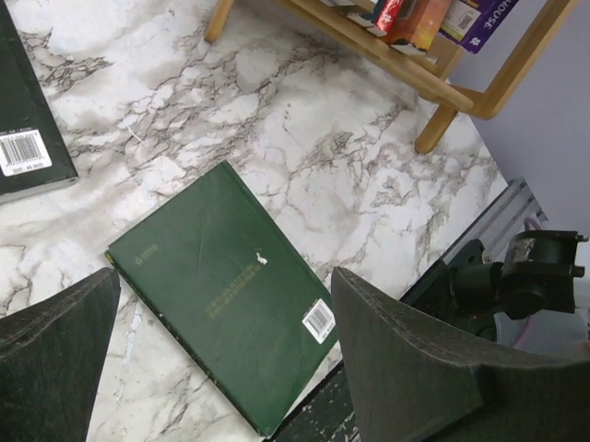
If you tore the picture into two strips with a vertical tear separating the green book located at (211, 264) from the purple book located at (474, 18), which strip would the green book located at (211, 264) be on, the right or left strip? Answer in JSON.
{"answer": "left"}
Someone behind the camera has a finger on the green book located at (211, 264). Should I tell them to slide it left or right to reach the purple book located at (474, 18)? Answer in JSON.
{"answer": "right"}
